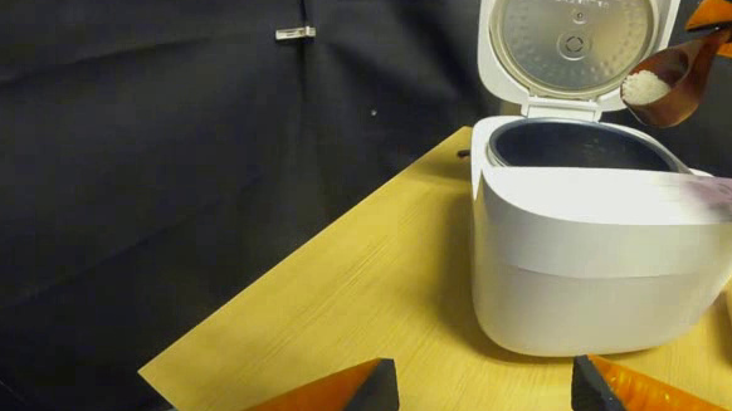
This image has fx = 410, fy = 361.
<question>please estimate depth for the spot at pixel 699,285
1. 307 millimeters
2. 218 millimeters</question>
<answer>2</answer>
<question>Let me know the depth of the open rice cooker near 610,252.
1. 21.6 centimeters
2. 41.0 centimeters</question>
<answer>1</answer>
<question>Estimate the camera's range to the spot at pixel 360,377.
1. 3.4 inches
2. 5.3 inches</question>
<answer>2</answer>
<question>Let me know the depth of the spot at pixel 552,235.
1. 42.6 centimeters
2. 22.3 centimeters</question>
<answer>2</answer>
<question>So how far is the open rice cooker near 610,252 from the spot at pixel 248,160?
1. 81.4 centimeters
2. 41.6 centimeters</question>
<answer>1</answer>
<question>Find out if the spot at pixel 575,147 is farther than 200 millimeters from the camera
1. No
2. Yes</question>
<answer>2</answer>
